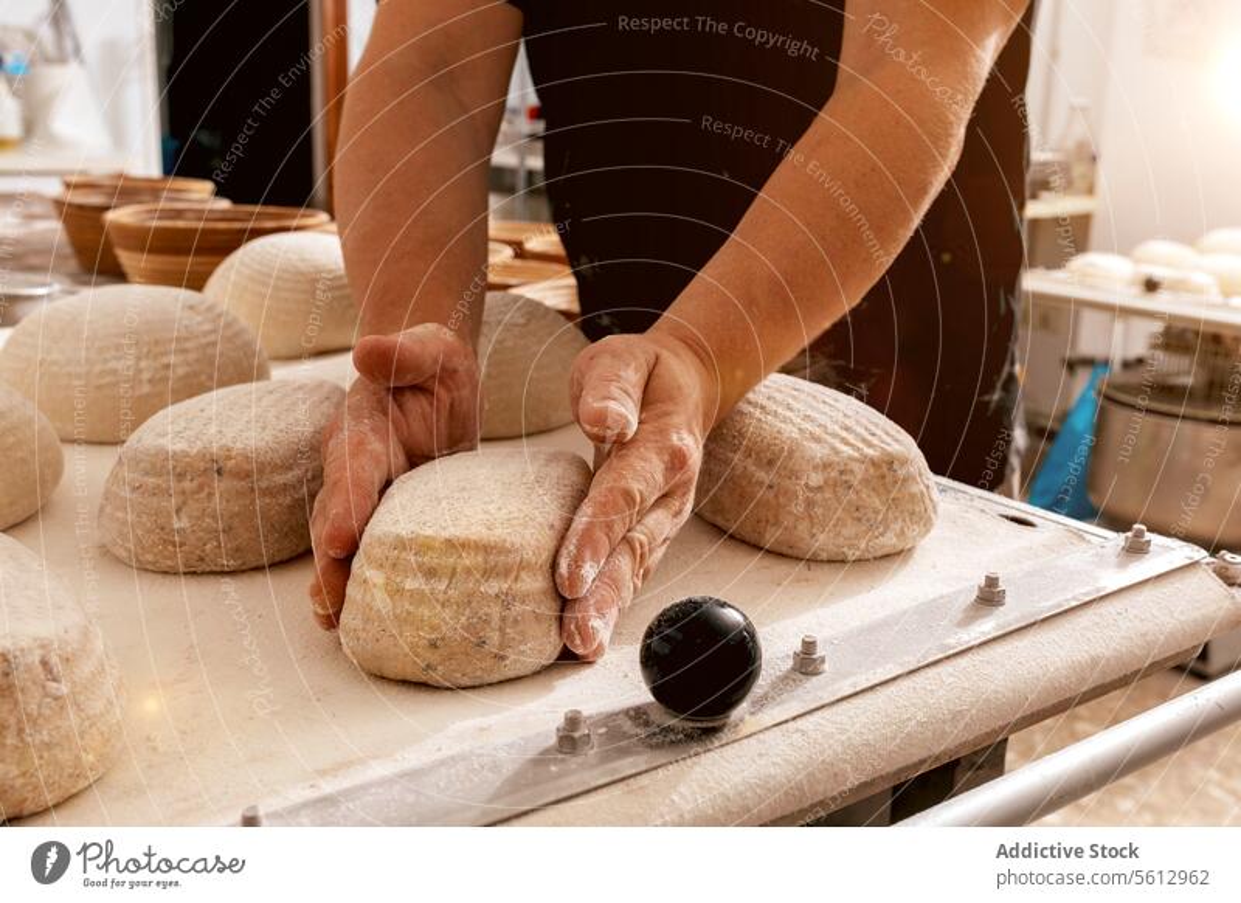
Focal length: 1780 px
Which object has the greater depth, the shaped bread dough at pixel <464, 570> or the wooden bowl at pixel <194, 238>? The wooden bowl
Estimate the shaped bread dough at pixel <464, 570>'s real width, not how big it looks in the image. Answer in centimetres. 15.3 centimetres
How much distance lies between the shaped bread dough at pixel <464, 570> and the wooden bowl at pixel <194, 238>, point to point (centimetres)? 77.1 centimetres
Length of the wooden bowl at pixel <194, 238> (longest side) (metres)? 0.222 metres
